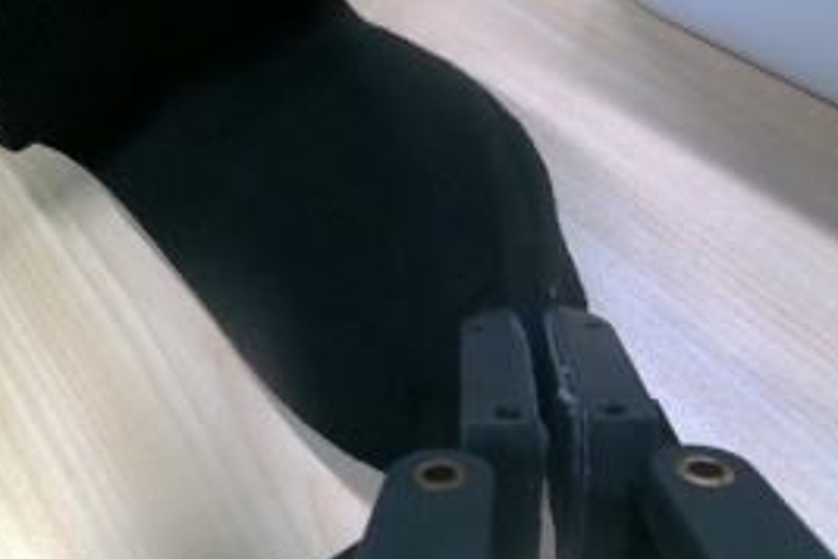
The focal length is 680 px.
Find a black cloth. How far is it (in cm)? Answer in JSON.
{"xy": [324, 174], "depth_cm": 15.5}
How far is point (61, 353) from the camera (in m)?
0.170
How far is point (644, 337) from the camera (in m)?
0.140
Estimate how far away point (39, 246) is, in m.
0.188
